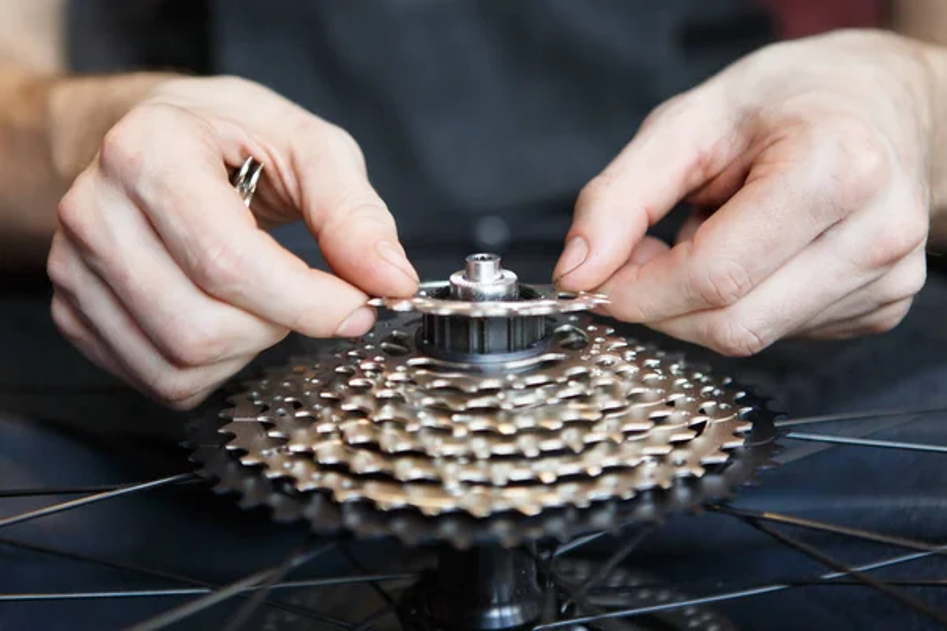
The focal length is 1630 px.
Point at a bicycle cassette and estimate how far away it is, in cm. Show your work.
Position in the image: (483, 425)
Edges: (199, 429), (767, 415)
Size in the image = √((767 − 199)² + (429 − 415)²) = 568 px
Physical size ≈ 14.3 cm
Depth = focal length × physical size / size in the image = 1630 × 14.3 / 568 = 41.0 cm
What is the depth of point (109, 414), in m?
0.575
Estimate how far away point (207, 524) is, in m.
0.524
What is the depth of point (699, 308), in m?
0.480
